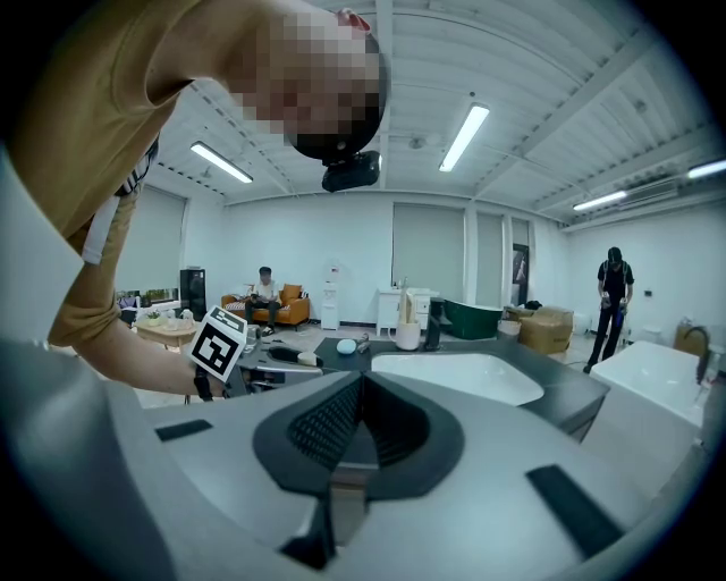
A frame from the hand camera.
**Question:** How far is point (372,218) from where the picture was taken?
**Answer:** 300.7cm

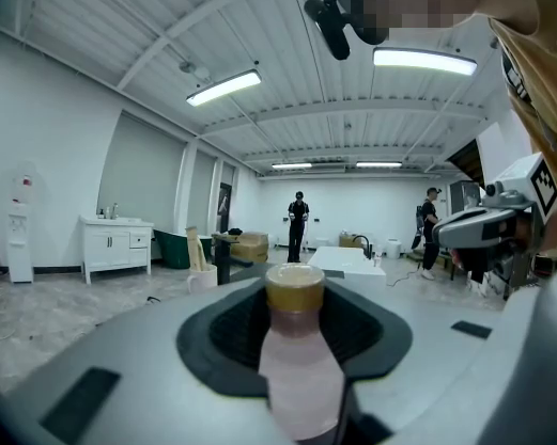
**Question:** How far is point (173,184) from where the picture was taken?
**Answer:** 284.5cm

